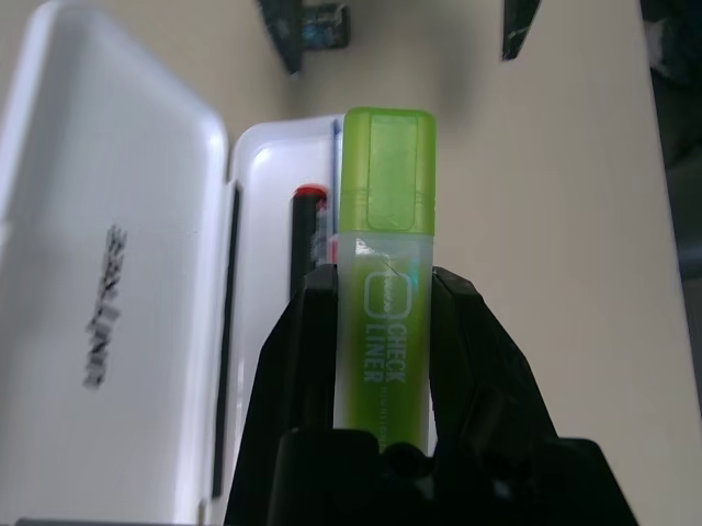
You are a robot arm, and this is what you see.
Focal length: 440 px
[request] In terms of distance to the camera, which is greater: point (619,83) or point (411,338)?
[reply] In this photo, of point (619,83) and point (411,338), the more distant one is point (619,83).
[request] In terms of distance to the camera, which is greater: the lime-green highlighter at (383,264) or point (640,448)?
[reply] In this photo, of the lime-green highlighter at (383,264) and point (640,448), the more distant one is point (640,448).
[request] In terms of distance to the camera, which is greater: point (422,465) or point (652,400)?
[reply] In this photo, of point (422,465) and point (652,400), the more distant one is point (652,400).
